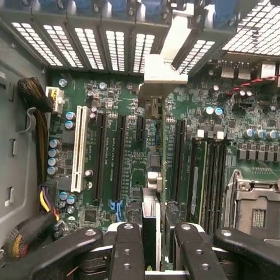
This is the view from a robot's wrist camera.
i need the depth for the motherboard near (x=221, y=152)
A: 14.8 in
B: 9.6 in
B

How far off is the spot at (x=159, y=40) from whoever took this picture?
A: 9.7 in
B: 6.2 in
B

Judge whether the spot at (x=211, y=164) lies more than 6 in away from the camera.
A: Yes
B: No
A

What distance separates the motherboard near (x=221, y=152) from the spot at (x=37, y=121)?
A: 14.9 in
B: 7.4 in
B

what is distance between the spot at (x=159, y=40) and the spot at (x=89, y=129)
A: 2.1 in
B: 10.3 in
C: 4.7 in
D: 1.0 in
C

